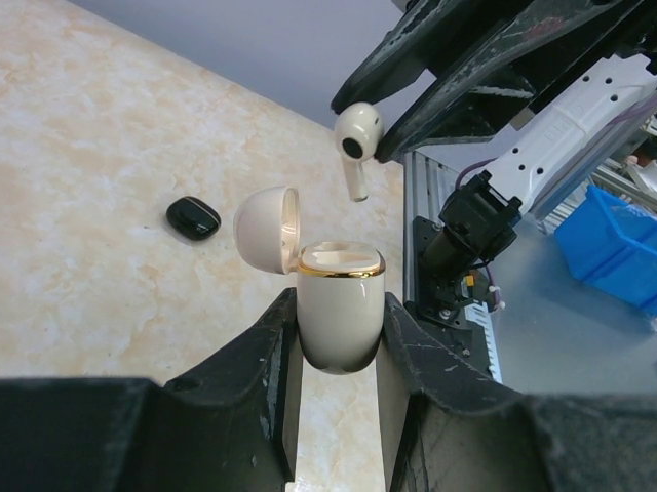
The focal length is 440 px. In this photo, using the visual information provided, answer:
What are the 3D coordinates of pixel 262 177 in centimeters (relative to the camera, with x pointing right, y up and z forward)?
(-8.8, 9.1, 59.6)

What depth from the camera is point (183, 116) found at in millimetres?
613

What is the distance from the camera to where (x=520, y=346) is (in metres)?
0.58

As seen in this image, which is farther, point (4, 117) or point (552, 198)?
point (552, 198)

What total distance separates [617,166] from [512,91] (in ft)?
4.64

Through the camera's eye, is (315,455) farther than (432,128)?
Yes

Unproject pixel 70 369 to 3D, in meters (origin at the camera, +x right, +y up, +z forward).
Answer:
(-0.195, -0.094, 0.337)

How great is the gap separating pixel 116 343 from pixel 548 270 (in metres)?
0.68

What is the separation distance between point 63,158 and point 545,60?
47.8 centimetres

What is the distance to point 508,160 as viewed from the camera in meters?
0.50

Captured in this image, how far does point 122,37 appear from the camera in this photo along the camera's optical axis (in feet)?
2.25

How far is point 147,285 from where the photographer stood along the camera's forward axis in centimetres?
41.4

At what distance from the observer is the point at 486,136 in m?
0.18

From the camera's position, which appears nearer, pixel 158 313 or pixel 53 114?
pixel 158 313

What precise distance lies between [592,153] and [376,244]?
46.8 cm

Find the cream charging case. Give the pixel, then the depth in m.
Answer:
[339, 320], 0.104 m

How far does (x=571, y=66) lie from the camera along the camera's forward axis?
16.2cm

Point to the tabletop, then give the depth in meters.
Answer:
(101, 133), 0.521 meters

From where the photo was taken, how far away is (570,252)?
31.41 inches
